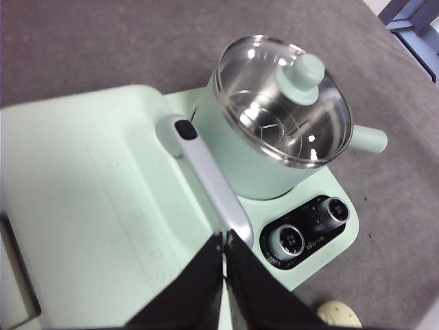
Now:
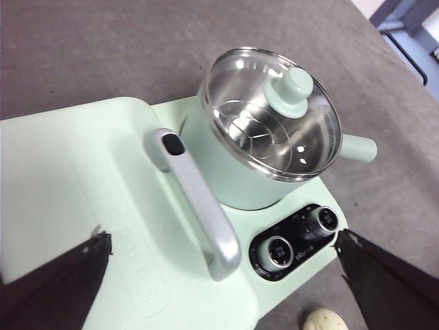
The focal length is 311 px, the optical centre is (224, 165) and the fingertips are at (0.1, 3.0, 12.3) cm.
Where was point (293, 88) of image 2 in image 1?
[305, 74]
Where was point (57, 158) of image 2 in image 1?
[73, 142]
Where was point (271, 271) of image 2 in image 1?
[282, 260]
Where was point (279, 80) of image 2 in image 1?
[290, 68]
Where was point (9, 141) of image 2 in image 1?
[26, 124]
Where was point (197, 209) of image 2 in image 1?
[210, 192]
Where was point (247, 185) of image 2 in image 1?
[259, 172]
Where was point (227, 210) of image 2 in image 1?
[239, 197]
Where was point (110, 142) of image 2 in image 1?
[123, 129]
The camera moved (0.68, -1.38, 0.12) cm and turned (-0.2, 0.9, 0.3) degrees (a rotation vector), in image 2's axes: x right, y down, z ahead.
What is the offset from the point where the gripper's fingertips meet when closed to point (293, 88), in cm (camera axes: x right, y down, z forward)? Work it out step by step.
Same point in image 1: (305, 74)
Lens distortion: small
Corrected for the turn = (305, 74) rotated by (0.2, -0.9, -0.3) degrees = (299, 73)
Shift in y = 73 - 88 = -15 px
Pixels from centre = 73 - 165 = -92 px
Depth = (focal length * move down - pixels from centre * move ahead) / shift = (311 * (-1.38) - (-92) * 0.12) / (-15) = (-429.18 - (-11.04)) / (-15) = -418.14 / (-15) = 27.9 cm
Right of the camera = (x - centre x) * depth / focal length = (293 - 224) * 27.9 / 311 = 6.2 cm
Down from the camera = (y - centre y) * depth / focal length = (88 - 165) * 27.9 / 311 = -6.9 cm
Offset = (right, down, depth) - fingertips = (6.2, -6.9, 27.9) - (0.1, 3.0, 12.3) = (6.1, -9.9, 15.6) cm
Is that point where the fingertips would close? no
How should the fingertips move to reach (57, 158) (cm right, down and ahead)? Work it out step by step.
Same point in image 1: (73, 142)
Lens distortion: small
Corrected for the turn = (73, 142) rotated by (0.2, -0.9, -0.3) degrees = (67, 142)
Shift in y = 142 - 158 = -16 px
Pixels from centre = 142 - 165 = -23 px
Depth = (focal length * move down - pixels from centre * move ahead) / shift = (311 * (-1.38) - (-23) * 0.12) / (-16) = (-429.18 - (-2.76)) / (-16) = -426.42 / (-16) = 26.7 cm
Right of the camera = (x - centre x) * depth / focal length = (57 - 224) * 26.7 / 311 = -14.3 cm
Down from the camera = (y - centre y) * depth / focal length = (158 - 165) * 26.7 / 311 = -0.6 cm
Offset = (right, down, depth) - fingertips = (-14.3, -0.6, 26.7) - (0.1, 3.0, 12.3) = (-14.4, -3.6, 14.4) cm
Is that point where the fingertips would close? no
